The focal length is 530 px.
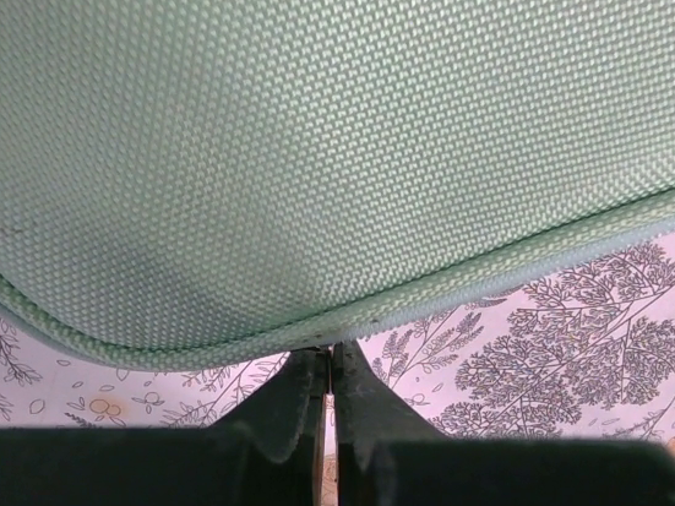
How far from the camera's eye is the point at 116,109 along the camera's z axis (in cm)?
8.4

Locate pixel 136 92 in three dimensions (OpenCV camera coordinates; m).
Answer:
(-0.031, -0.025, 0.083)

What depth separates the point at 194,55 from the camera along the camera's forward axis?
0.265 ft

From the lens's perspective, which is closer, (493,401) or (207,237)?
(207,237)

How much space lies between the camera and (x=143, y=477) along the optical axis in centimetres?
3.2

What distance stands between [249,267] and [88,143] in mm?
33

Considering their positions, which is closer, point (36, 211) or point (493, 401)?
point (36, 211)

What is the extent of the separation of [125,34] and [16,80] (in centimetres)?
1.9

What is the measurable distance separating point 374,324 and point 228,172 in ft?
0.131

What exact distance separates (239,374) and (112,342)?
13.4 cm

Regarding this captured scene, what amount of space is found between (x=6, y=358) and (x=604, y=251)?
227 millimetres

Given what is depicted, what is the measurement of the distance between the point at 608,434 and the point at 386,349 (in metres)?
0.140

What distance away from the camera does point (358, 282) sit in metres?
0.100

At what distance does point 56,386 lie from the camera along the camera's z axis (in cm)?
22.6

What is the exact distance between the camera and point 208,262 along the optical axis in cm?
9.5

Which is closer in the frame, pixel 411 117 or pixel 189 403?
pixel 411 117

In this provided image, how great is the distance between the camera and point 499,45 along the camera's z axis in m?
0.084

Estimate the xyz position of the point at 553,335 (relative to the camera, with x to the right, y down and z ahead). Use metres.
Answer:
(0.097, 0.037, 0.236)

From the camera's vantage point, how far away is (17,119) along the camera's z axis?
3.30 inches

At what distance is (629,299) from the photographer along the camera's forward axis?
0.229 metres

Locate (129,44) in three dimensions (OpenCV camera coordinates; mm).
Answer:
(-31, -31, 80)
